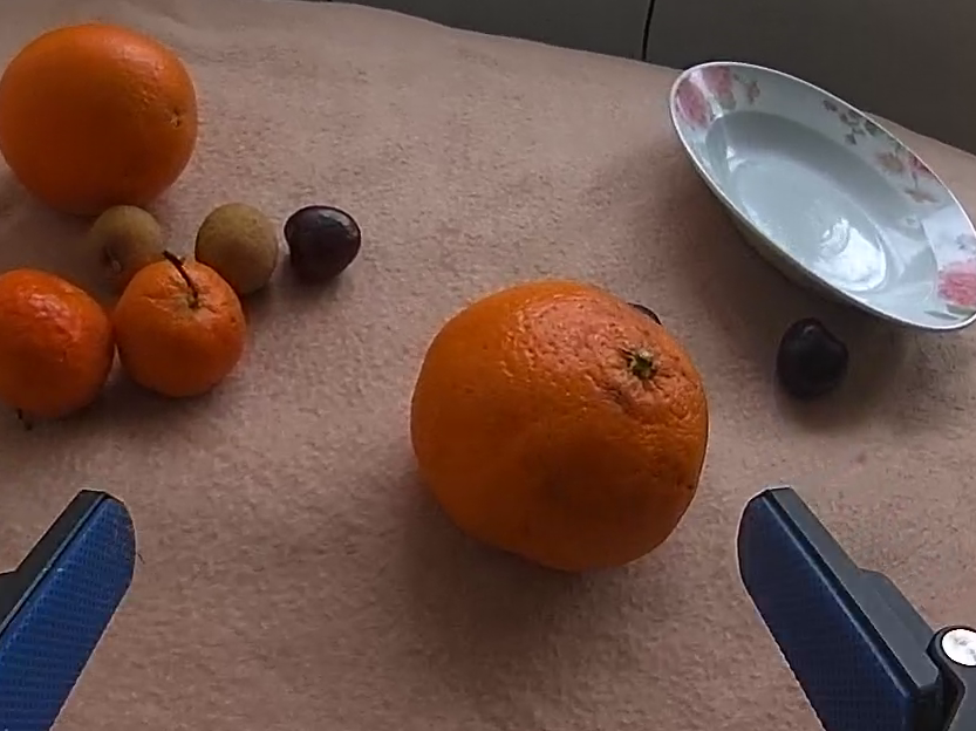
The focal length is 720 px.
Query: will need to grip the large orange near (559, 415), how wide is it
Result: It measures about 69 mm.
Query: If you stretched a string from the large orange near (559, 415) straight to the flowered plate near (826, 192), how long would it be?
Result: roughly 263 mm
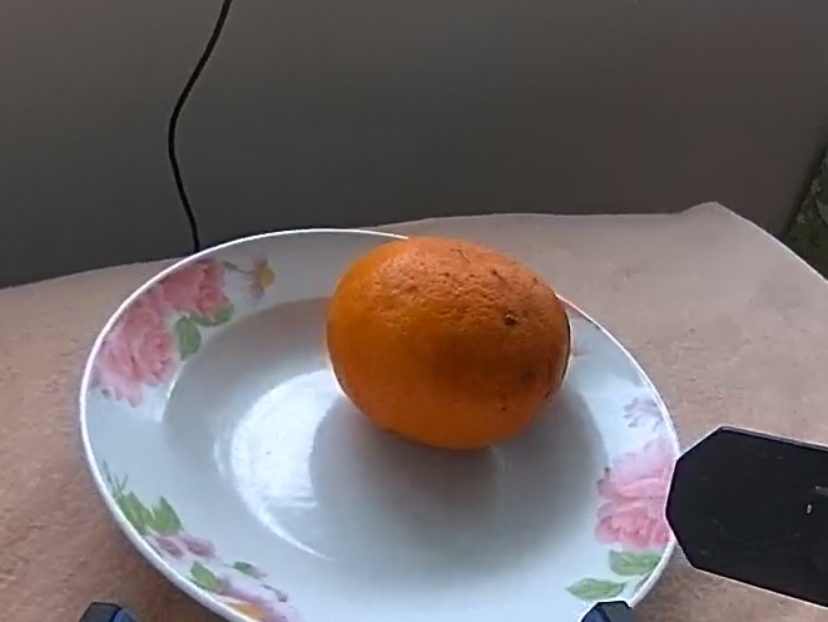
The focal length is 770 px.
Query: If you stretched a string from the flowered white plate near (335, 538) straight to the large orange near (446, 340), how long would it be?
Result: roughly 63 mm
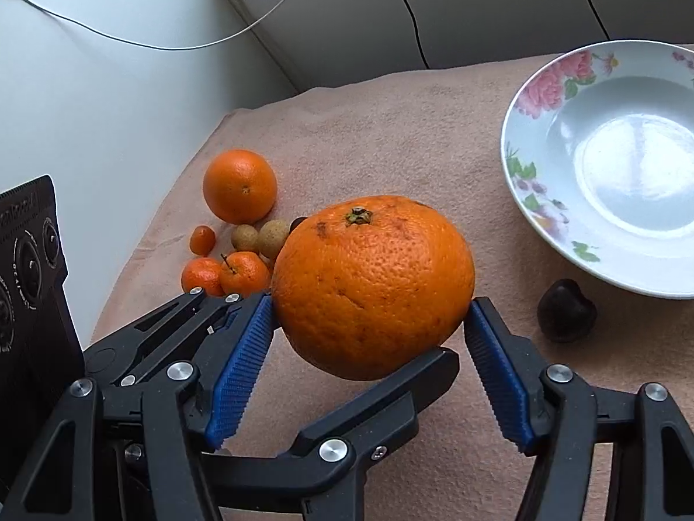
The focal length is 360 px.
Query: If you stretched a string from the large orange near (371, 278) straight to the floral white plate near (647, 162), how long would it be?
Result: roughly 177 mm
